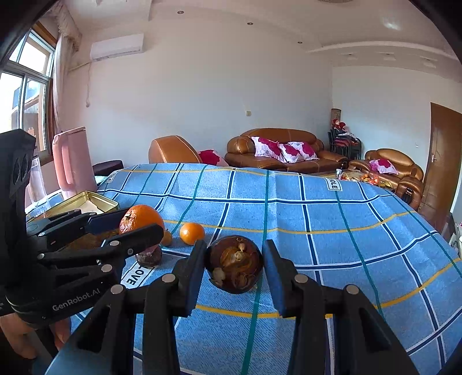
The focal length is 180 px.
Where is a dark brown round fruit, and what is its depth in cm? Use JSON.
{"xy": [234, 264], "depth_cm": 10.2}
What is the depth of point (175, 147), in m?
1.349
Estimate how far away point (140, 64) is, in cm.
169.5
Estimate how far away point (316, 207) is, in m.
0.319
